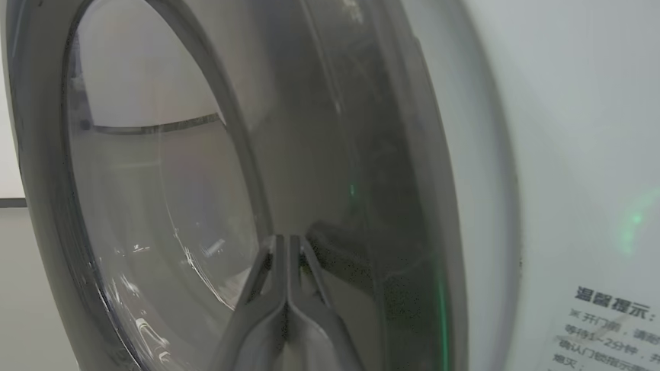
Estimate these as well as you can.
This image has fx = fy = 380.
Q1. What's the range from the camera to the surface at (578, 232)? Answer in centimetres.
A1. 11.3 cm

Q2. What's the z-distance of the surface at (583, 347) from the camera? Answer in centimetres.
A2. 12.0 cm

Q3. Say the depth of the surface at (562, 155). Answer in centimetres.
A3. 11.1 cm

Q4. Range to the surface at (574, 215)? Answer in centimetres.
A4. 11.3 cm

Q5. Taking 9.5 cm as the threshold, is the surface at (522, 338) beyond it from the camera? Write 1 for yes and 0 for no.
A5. 1

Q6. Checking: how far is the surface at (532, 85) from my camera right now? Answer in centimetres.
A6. 11.0 cm

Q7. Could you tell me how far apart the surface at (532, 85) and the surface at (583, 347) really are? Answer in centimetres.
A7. 7.9 cm

